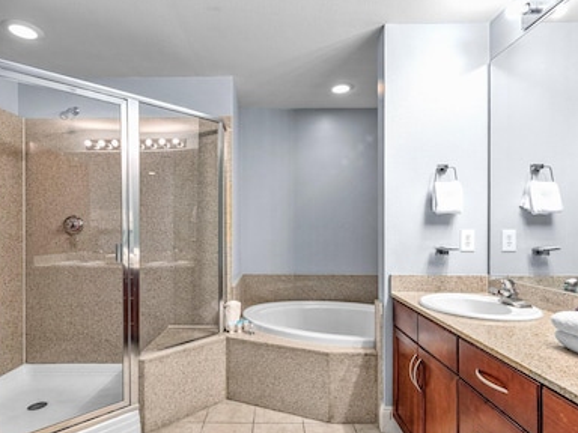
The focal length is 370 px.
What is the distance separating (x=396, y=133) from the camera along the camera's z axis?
219 centimetres

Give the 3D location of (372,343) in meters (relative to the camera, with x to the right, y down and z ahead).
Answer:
(0.50, 0.79, 2.26)

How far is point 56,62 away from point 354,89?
2.22 metres

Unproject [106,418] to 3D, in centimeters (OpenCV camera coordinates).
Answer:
(-98, 109, 186)

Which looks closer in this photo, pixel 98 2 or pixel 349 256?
pixel 98 2

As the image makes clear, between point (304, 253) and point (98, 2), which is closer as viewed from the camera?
point (98, 2)

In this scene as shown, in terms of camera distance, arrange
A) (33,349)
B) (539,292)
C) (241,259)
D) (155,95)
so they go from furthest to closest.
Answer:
(241,259)
(155,95)
(33,349)
(539,292)

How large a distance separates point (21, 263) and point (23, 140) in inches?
30.4

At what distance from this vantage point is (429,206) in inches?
85.8

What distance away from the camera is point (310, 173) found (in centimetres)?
355

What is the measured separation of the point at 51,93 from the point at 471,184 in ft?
7.88

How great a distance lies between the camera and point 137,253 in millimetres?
2149

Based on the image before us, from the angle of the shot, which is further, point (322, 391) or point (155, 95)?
point (155, 95)

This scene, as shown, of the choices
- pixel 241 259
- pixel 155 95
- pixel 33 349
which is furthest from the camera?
pixel 241 259

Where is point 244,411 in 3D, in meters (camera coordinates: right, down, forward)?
(-0.29, 1.26, 2.28)

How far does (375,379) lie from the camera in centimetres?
220

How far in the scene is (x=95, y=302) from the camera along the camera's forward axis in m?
2.25

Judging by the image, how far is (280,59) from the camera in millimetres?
2564

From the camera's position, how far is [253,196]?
139 inches

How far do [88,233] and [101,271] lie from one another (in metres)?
0.25

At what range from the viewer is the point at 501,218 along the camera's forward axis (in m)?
2.06

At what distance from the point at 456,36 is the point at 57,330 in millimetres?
3025

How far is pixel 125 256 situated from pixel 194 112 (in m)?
1.12
